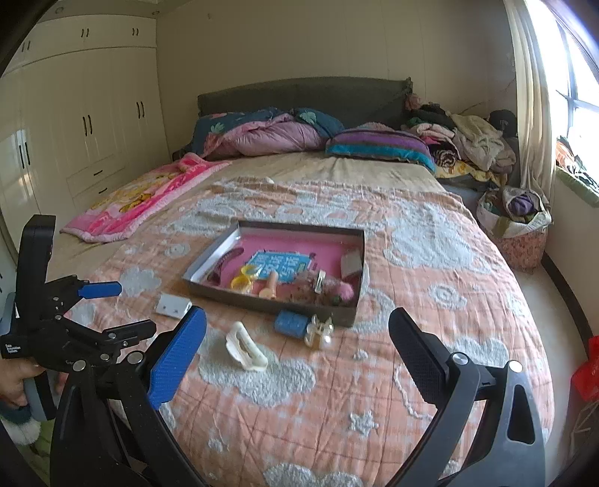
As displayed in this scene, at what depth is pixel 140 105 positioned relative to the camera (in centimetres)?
185.8

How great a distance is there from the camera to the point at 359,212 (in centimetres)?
63.2

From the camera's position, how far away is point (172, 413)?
0.210 meters

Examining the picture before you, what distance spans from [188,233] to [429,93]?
7.654 ft

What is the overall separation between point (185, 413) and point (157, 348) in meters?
0.238

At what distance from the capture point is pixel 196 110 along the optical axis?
2.177 metres

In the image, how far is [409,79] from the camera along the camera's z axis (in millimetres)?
1513

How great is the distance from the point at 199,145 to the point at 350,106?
132.3 cm

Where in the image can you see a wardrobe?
(75, 131)

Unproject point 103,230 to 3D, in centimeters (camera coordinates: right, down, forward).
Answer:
(-74.9, -6.3, 64.9)

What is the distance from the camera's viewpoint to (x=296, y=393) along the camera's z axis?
24.2cm

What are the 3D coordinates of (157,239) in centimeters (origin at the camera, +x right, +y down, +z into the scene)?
(-40.5, -2.0, 57.6)

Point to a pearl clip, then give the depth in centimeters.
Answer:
(320, 333), 29.2 centimeters

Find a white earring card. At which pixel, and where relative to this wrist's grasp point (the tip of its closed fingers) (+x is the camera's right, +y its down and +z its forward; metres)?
(172, 305), offset (-0.220, 0.066, 0.220)

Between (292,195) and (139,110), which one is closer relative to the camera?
(292,195)

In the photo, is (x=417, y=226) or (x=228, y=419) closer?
(x=228, y=419)

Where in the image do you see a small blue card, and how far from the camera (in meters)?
[289, 324], 0.304 meters

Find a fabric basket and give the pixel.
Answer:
(516, 225)

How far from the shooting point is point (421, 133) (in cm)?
130.3

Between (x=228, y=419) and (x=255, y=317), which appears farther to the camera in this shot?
(x=255, y=317)

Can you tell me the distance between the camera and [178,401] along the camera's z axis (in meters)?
0.224

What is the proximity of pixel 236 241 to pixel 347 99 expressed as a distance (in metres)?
1.847
